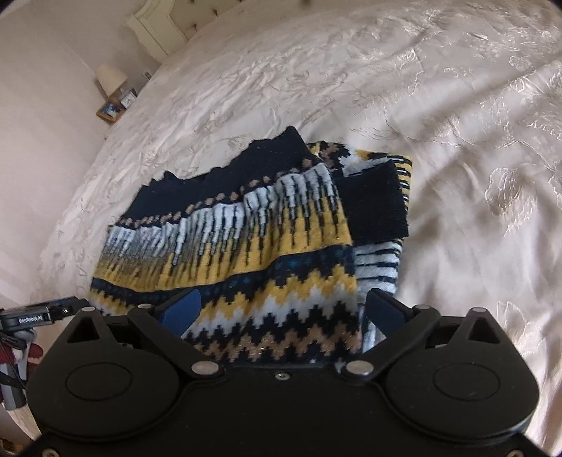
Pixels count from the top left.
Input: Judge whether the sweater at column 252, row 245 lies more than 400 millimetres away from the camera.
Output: no
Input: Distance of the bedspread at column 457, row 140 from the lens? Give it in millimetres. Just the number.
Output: 187
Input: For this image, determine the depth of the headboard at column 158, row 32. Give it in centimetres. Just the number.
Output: 107.0
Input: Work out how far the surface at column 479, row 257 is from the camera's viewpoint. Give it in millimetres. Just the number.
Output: 140
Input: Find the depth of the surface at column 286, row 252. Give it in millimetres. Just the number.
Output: 196
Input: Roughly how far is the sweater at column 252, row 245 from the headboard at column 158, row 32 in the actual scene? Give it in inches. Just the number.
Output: 64.4
